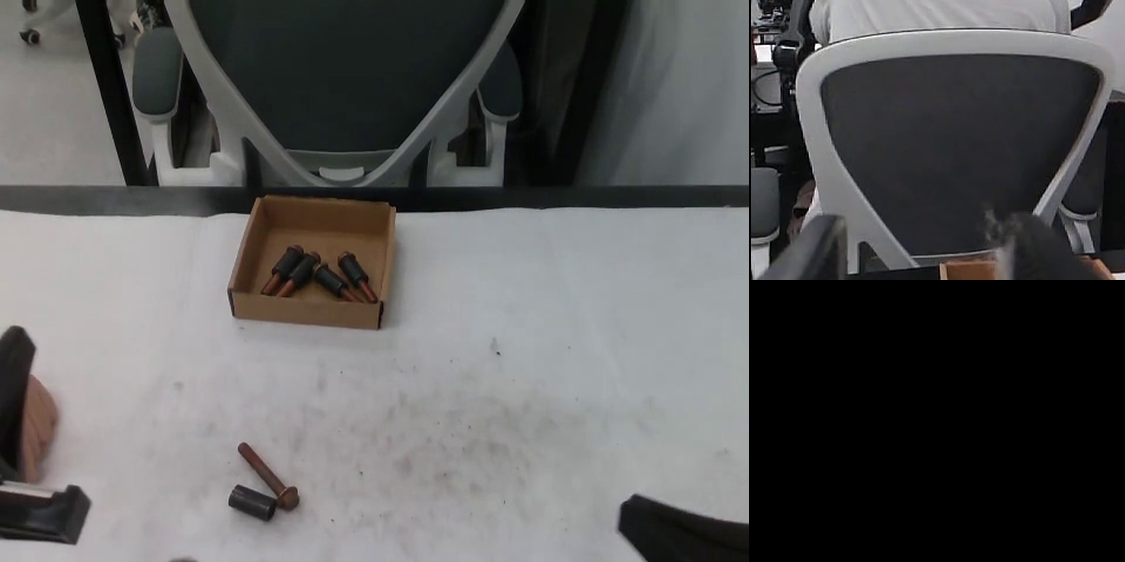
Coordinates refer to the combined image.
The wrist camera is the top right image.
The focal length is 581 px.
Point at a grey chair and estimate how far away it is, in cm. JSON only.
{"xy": [957, 147], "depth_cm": 78.7}
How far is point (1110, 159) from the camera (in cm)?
157.9
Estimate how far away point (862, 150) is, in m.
0.769
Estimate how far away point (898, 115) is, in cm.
75.3
